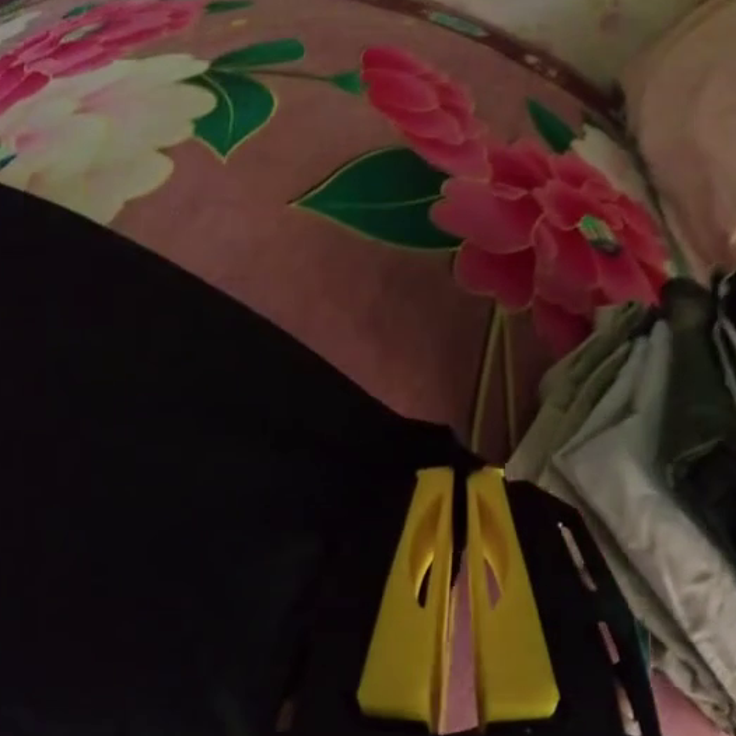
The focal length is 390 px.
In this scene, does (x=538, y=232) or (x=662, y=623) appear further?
(x=538, y=232)

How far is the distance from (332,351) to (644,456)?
0.221 meters

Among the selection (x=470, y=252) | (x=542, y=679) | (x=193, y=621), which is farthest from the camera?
(x=470, y=252)

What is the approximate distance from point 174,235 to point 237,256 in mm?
62

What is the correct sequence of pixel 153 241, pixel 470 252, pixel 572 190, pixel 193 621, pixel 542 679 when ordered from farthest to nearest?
1. pixel 572 190
2. pixel 470 252
3. pixel 153 241
4. pixel 193 621
5. pixel 542 679

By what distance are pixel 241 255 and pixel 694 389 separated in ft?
1.114

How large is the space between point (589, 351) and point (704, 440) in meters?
0.163

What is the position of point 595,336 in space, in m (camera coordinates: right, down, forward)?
(0.200, -0.037, 0.316)

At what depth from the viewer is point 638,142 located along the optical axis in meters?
0.761

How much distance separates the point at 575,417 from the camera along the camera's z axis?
252 mm

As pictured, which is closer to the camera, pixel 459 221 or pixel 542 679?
pixel 542 679

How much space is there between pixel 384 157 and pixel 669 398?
395 mm

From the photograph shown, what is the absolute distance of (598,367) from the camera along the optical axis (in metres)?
0.294

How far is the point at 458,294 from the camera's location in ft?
1.166

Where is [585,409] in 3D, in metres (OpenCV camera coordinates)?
(0.159, 0.024, 0.259)

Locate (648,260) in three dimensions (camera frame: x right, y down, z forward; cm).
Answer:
(42.7, -19.9, 52.0)

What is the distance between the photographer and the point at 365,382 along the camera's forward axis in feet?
0.933

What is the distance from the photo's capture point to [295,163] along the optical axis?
39.7 centimetres

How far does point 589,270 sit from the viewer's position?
44.5 cm

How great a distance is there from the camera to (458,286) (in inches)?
14.21

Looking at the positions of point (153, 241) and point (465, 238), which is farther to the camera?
point (465, 238)

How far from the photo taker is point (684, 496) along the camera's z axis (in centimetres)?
17.0

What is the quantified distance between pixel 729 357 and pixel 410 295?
0.250 m
